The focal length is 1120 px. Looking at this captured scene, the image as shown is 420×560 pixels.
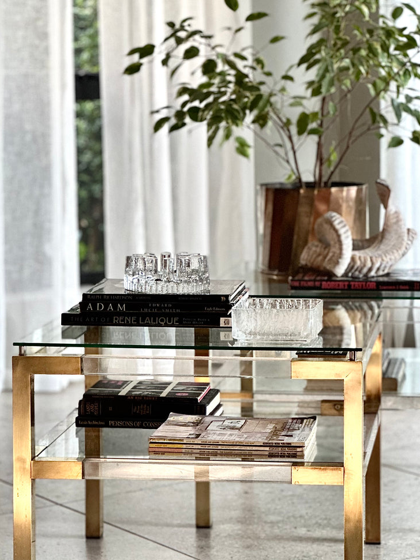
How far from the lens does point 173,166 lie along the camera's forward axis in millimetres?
4060

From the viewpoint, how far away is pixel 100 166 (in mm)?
5084

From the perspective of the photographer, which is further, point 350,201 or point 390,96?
point 390,96

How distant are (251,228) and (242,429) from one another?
6.91 feet

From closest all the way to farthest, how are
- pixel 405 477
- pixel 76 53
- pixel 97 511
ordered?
pixel 97 511 < pixel 405 477 < pixel 76 53

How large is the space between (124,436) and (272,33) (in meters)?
2.36

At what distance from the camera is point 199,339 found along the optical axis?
77.5 inches

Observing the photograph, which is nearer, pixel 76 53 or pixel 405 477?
pixel 405 477

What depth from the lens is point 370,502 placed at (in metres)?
2.45

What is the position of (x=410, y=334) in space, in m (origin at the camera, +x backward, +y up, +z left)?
(-3.64, -0.18, -0.65)

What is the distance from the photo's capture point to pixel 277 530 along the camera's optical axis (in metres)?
2.55

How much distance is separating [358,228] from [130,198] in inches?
56.3

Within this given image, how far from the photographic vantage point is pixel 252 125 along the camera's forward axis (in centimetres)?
418

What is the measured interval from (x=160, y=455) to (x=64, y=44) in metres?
2.38

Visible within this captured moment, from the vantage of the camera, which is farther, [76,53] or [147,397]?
[76,53]

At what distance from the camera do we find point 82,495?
2840 millimetres

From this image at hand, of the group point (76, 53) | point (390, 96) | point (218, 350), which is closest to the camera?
point (218, 350)

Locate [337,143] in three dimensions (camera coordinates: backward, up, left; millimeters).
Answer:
(-3584, 435, -408)

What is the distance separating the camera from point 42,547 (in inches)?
97.1

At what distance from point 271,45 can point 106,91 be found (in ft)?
2.08

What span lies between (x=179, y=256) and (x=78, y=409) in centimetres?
35

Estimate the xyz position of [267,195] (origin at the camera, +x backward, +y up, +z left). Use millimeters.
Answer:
(-2821, 213, -146)

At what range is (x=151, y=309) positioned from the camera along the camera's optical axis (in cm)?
206
